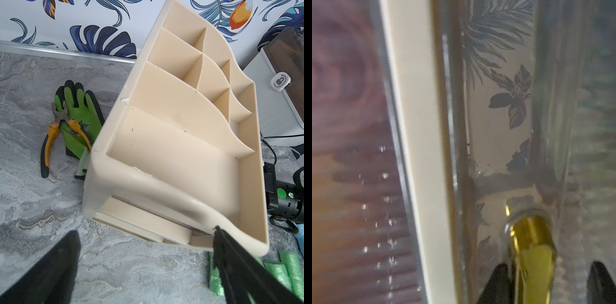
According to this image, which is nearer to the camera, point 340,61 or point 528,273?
point 340,61

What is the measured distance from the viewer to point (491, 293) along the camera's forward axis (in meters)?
0.09

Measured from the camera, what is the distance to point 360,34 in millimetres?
63

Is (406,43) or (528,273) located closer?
(406,43)

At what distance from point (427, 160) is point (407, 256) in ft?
0.10

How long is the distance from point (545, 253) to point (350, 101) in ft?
0.19

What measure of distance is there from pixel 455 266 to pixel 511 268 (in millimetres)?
16

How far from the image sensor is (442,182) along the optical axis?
0.08 m

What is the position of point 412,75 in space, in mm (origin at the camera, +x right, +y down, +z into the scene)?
(-10, -14, 64)

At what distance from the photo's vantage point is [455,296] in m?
0.10

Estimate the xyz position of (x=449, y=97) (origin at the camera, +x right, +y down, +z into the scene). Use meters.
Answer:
(-0.003, -0.011, 0.068)

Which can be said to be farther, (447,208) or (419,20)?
(447,208)

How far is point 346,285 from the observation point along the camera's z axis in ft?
0.33

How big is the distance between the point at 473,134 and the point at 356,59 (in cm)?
2.7

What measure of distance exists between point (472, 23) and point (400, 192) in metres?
0.04

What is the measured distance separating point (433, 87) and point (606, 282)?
64 millimetres

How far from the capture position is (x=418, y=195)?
81 mm

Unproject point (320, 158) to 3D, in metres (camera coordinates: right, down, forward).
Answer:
(-0.030, 0.000, 0.079)

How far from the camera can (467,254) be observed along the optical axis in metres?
0.09

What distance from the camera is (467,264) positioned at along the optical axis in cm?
9.5

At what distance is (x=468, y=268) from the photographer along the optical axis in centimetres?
9.6
